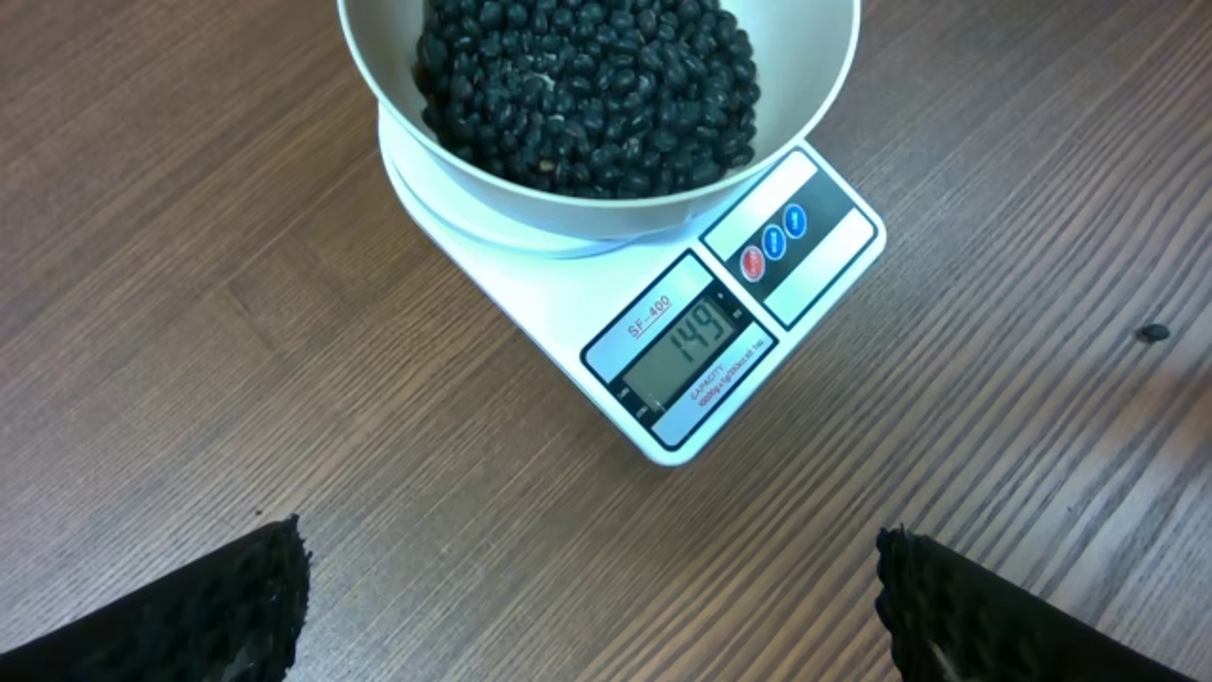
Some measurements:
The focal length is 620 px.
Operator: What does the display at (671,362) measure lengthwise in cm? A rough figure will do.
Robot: 5cm
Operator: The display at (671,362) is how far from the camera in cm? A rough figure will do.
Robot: 25cm
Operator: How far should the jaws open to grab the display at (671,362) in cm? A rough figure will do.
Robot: 2cm
